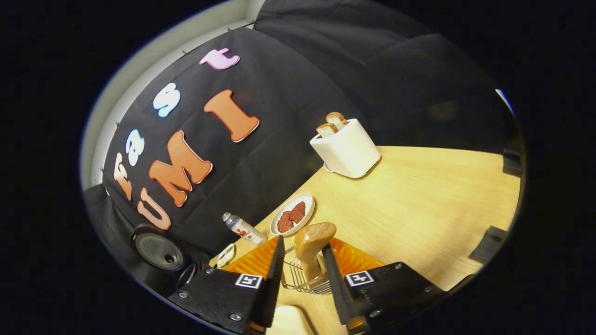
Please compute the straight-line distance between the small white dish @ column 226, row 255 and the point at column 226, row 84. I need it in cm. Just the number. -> 95.8
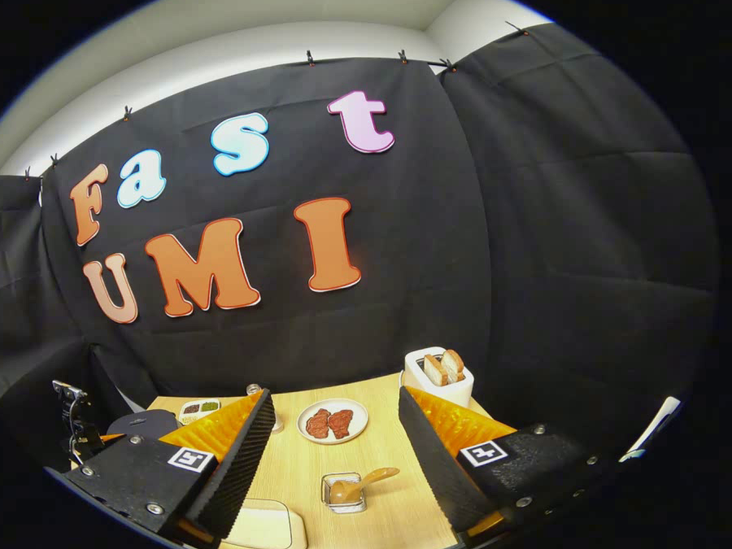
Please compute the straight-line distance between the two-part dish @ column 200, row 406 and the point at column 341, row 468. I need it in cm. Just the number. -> 58.0
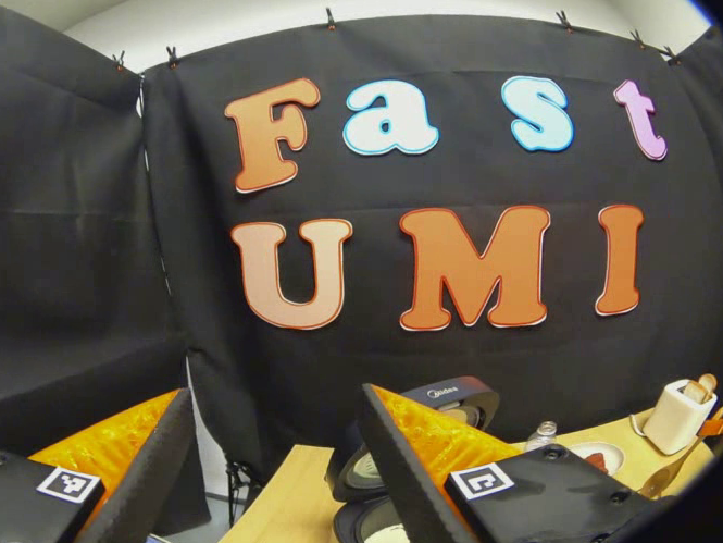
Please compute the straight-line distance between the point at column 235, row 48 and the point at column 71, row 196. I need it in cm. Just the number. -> 67.9
